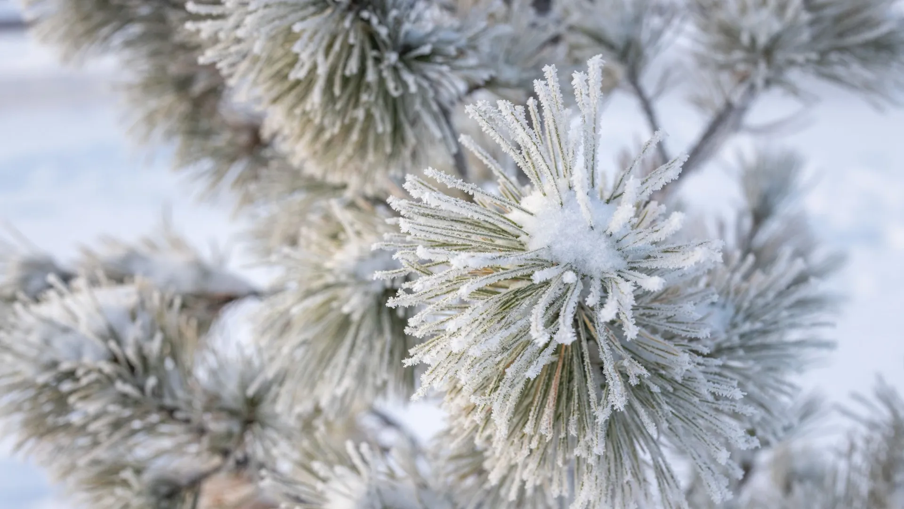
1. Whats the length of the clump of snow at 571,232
The longest measurement of the clump of snow at 571,232 is around 1.5 inches.
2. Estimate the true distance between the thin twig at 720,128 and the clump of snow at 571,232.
The 3D distance between the thin twig at 720,128 and the clump of snow at 571,232 comes to 10.4 inches.
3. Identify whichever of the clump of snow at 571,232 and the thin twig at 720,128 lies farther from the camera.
Looking at the clump of snow at 571,232 and the thin twig at 720,128, the one further back is the thin twig.
